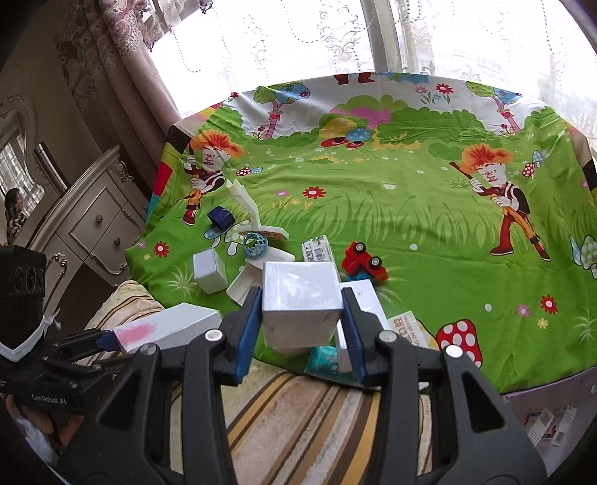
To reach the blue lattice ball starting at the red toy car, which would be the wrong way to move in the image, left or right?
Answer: right
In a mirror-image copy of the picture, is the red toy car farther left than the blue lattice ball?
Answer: yes
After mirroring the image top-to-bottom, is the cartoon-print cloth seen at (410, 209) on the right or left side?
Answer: right
